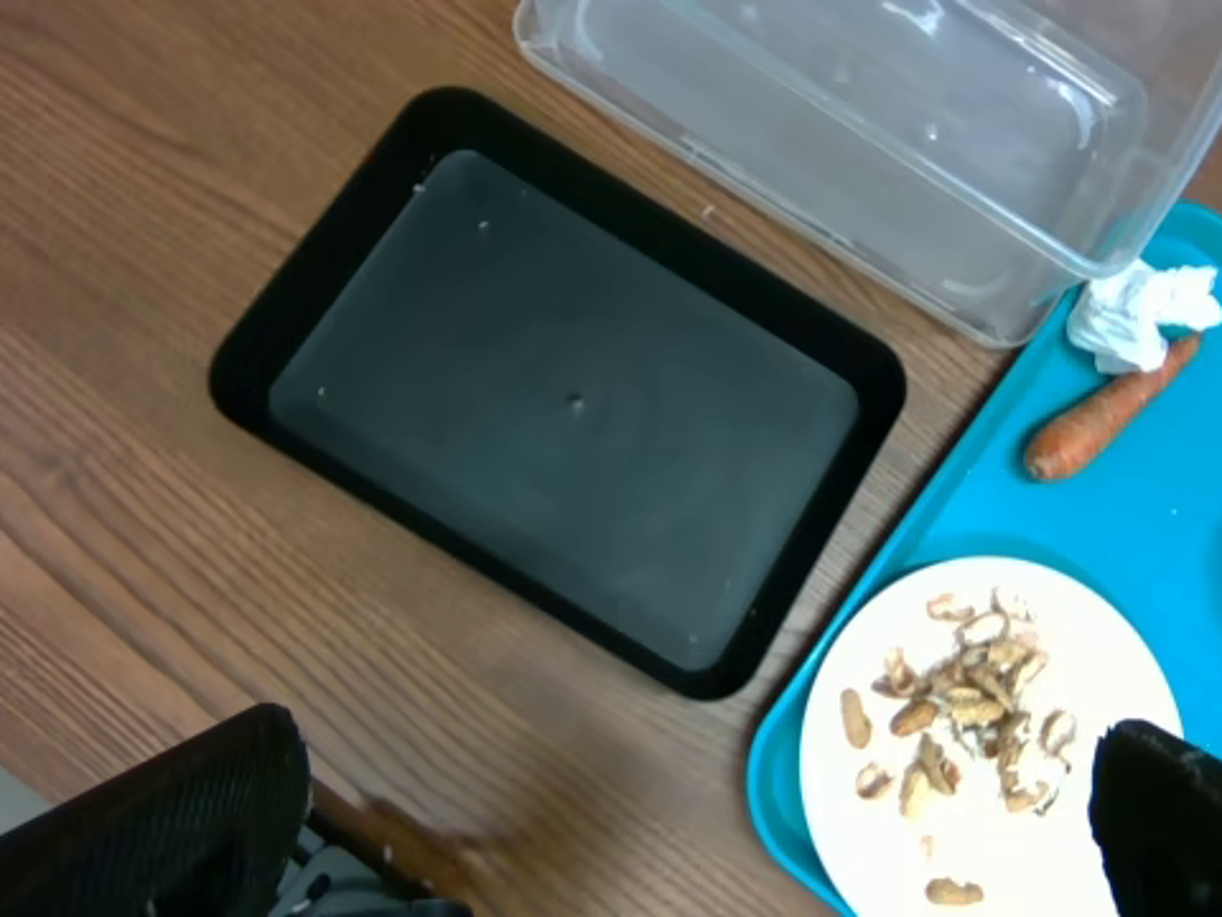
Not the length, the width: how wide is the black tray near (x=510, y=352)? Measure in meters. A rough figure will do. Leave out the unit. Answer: 0.19
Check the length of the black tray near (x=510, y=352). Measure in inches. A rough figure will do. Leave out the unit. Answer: 11
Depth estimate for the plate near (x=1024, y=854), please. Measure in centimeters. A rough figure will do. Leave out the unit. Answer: 38
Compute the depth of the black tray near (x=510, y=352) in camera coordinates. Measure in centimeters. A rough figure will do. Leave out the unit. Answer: 40
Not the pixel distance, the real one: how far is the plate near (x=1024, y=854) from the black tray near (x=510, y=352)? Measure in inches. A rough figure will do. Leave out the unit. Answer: 13
